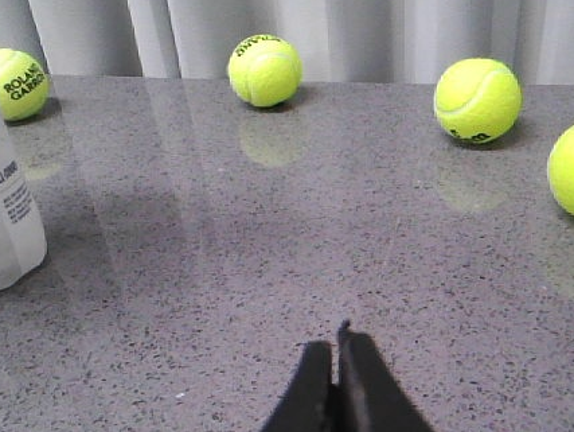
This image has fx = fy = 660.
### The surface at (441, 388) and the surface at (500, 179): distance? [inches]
About 8.3 inches

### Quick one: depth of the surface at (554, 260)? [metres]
About 0.389 metres

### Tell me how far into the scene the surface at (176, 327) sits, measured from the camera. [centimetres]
About 37.5 centimetres

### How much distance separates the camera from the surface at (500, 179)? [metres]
About 0.476 metres

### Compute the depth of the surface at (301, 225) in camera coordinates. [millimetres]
About 451 millimetres

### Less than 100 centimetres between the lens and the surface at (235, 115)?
Yes

